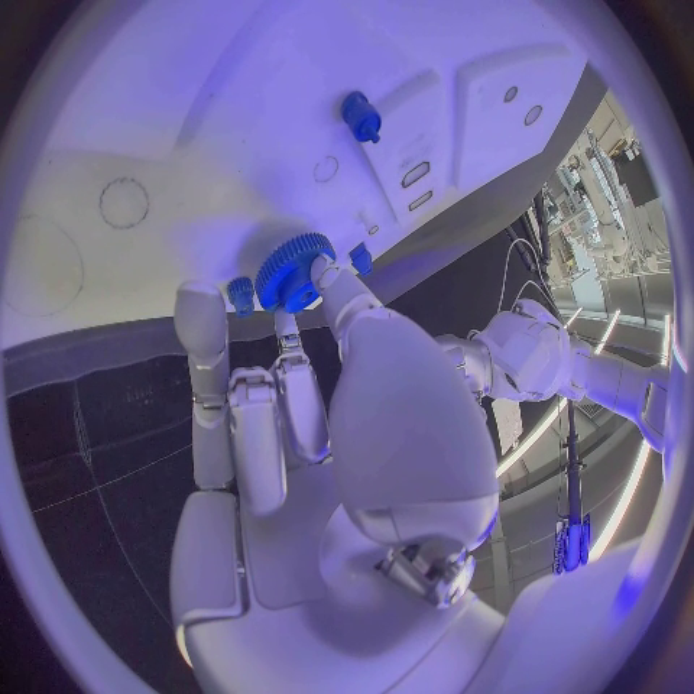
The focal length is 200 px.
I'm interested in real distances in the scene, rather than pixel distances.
- Tell me the distance between point x=288, y=162 and point x=422, y=272.
- Just about 0.481 m.
- Let me check the distance from point x=411, y=174 to point x=473, y=284.
- Approximately 0.630 m.
- How far is point x=190, y=469 away from point x=246, y=237?
- 0.726 m
- Between point x=422, y=272 and point x=411, y=174, which is at greater depth?
- Point x=422, y=272 is deeper.
- Which has more distance from the camera: point x=190, y=469 or point x=382, y=140?
- Looks like point x=190, y=469.
